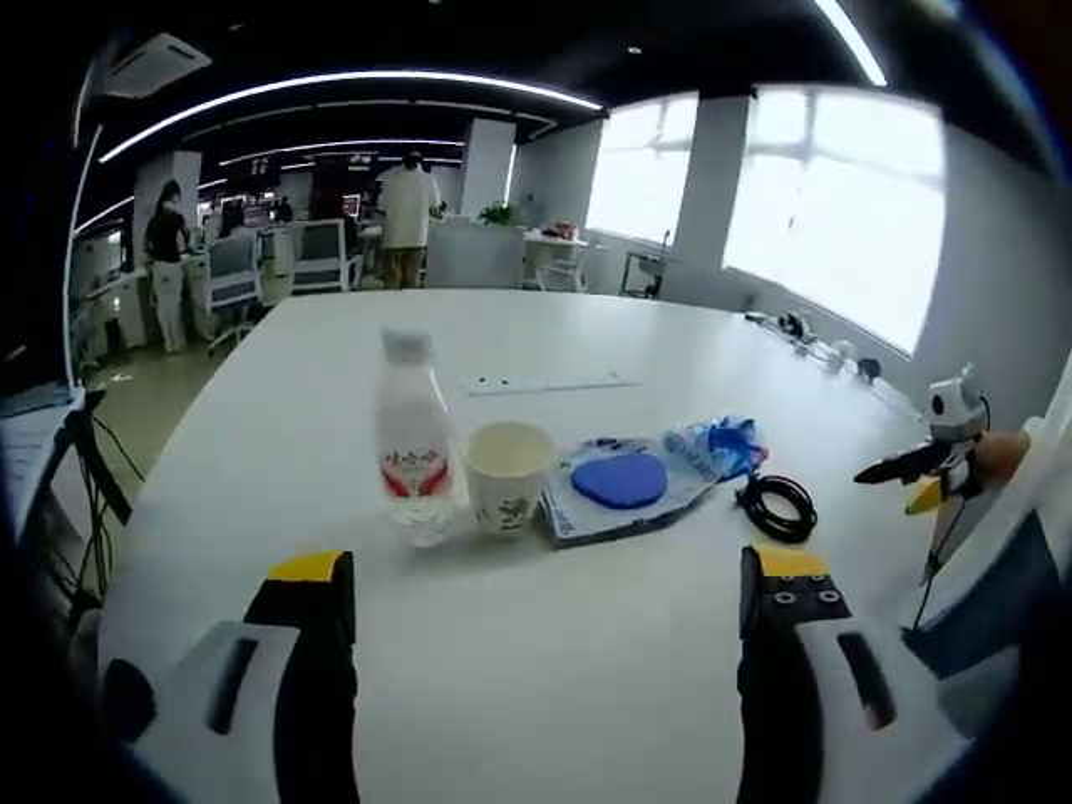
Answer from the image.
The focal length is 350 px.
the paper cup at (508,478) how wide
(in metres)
0.054m
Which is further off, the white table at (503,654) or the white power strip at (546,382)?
The white power strip
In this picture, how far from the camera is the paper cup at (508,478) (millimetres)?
236mm
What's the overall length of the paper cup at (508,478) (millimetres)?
93mm
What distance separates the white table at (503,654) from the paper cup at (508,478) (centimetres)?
12.6cm
